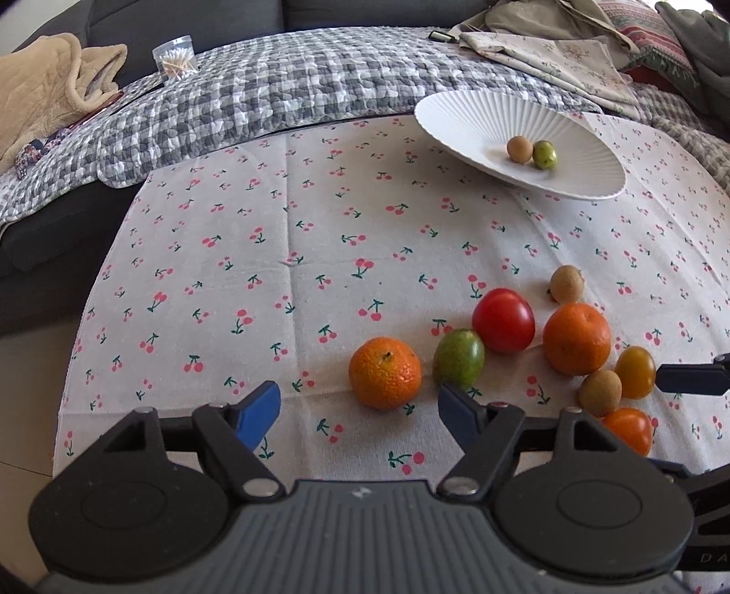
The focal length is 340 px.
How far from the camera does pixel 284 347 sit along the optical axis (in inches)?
7.87

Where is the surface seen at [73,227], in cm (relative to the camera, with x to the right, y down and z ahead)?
(-45.7, -12.6, 38.5)

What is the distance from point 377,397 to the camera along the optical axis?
16.1 centimetres

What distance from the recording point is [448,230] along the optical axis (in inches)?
9.79

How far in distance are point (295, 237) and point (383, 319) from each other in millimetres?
100

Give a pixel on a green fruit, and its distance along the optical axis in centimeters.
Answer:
(457, 355), 16.8 centimeters

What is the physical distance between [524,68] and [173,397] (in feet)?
1.901

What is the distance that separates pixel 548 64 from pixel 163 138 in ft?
1.846

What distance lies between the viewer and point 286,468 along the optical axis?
158mm

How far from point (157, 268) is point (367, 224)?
7.03 inches

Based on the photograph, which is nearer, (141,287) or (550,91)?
(141,287)

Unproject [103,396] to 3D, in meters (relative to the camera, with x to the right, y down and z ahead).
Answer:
(-0.180, 0.063, 0.182)

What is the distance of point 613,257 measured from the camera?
22.4 cm

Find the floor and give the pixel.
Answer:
[28, 366]

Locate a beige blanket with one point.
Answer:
(41, 92)

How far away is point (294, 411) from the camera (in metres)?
0.176

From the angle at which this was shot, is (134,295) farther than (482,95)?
No

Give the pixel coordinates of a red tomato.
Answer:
(503,320)

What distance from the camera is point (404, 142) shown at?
12.81 inches

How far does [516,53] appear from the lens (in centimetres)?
35.9

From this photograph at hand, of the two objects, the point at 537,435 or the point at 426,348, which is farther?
the point at 426,348

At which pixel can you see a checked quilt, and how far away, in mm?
(320, 87), 352 mm

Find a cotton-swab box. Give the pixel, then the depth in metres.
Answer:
[174, 58], 0.401 metres
